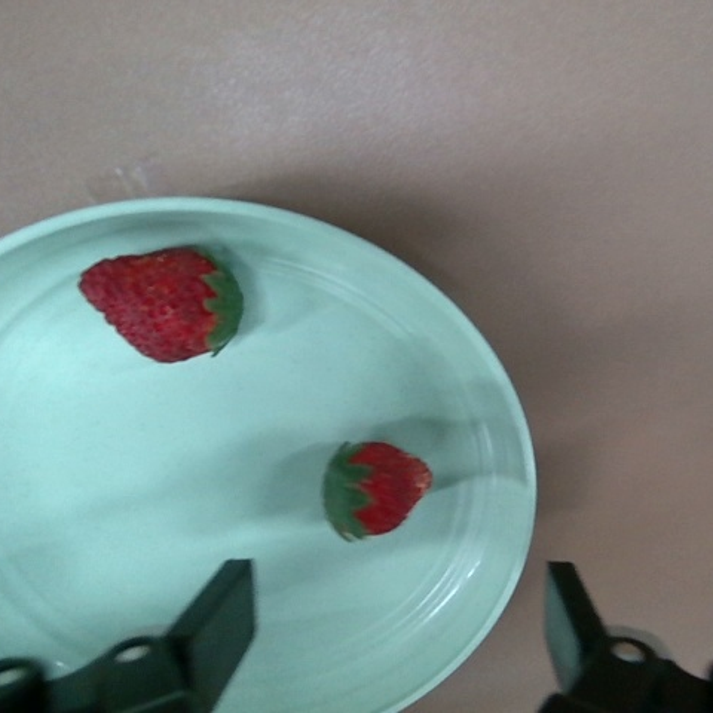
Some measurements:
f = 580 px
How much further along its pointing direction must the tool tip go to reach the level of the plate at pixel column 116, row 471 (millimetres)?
25 millimetres
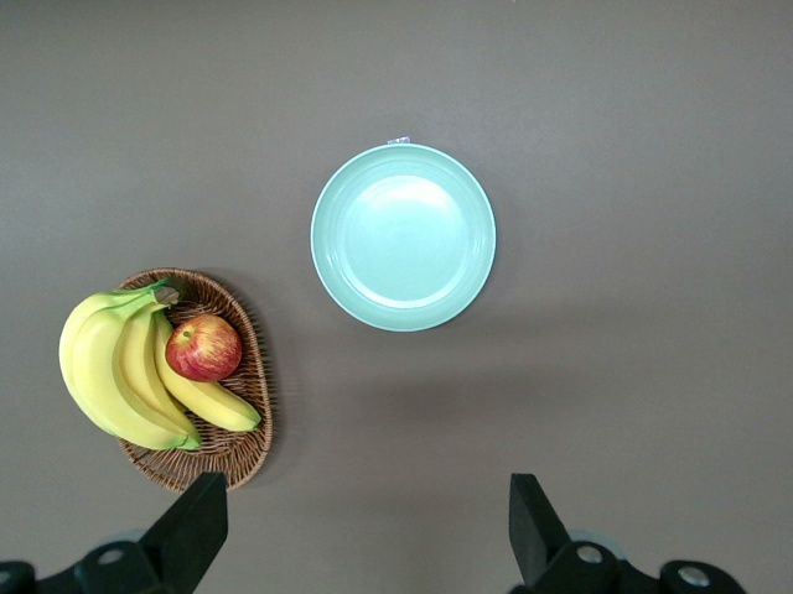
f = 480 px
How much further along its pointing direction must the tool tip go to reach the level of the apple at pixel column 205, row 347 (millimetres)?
340 millimetres
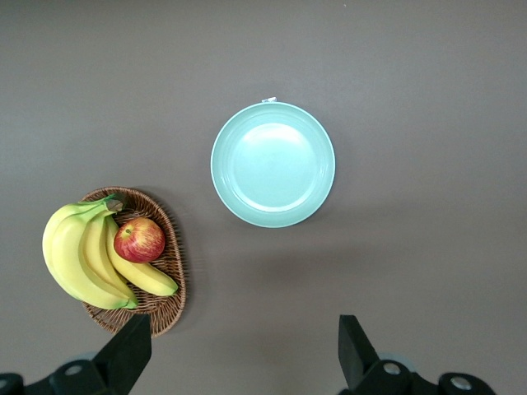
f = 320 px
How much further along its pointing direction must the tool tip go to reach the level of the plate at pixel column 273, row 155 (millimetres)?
367 millimetres
